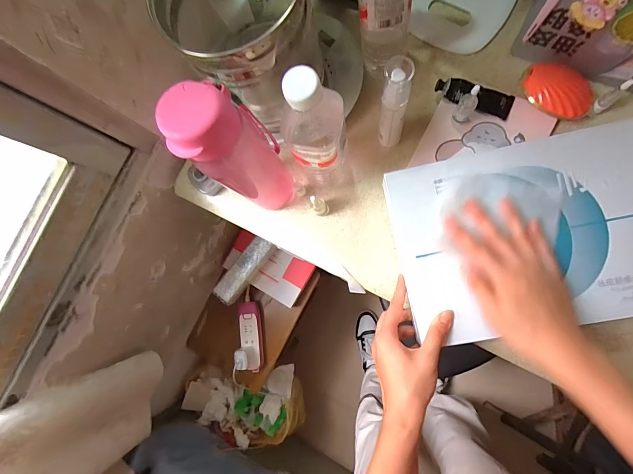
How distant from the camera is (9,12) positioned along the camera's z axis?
0.26 m

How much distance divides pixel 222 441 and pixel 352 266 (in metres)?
0.84

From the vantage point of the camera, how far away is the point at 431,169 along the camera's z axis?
41.0 centimetres

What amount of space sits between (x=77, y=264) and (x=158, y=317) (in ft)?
0.96

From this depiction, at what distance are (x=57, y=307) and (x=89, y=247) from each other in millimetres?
93

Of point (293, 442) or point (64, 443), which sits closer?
point (64, 443)

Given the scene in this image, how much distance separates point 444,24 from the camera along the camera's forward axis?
47.3 cm

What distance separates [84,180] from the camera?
401 millimetres

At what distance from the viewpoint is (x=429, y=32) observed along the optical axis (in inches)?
18.78

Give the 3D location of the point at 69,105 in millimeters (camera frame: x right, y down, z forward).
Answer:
(-259, -138, 341)

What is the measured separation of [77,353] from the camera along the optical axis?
0.52 meters

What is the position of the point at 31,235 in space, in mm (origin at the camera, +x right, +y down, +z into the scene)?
(-333, -2, 381)

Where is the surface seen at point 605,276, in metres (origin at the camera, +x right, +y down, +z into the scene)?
(0.321, 0.044, 0.364)

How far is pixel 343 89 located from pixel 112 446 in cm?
73.1

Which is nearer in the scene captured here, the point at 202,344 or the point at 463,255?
the point at 463,255

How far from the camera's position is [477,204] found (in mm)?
389

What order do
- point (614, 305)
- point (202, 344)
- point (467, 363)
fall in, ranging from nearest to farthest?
point (614, 305)
point (467, 363)
point (202, 344)

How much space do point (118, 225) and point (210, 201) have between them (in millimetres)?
134

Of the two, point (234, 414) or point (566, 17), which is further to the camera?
point (234, 414)

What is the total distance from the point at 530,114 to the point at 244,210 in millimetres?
422

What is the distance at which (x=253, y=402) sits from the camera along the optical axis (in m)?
0.95

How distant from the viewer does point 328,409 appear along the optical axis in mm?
1097

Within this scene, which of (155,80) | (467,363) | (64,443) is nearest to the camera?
(155,80)
